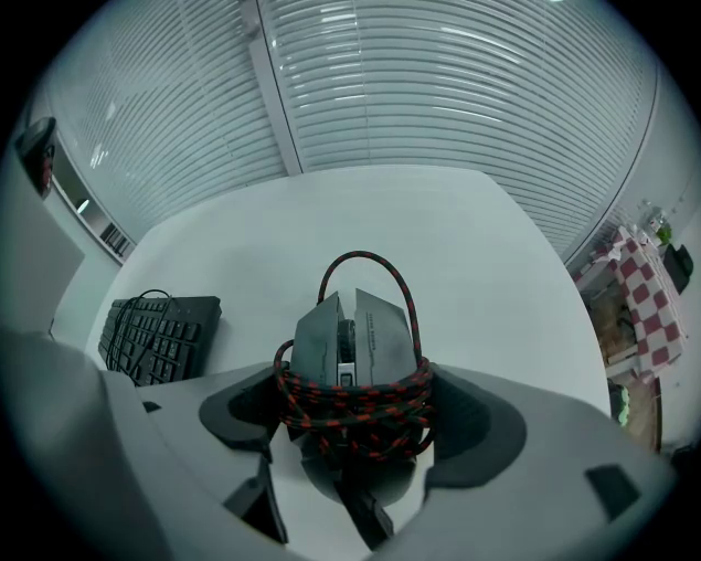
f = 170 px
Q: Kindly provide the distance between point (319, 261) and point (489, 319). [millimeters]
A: 180 mm
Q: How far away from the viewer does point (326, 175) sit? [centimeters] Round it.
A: 30 cm
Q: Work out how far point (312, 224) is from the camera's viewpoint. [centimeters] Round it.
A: 22 cm
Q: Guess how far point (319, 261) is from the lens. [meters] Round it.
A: 0.18 m
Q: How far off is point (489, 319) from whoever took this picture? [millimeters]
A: 123 mm
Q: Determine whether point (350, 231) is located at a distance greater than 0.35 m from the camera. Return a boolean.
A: false
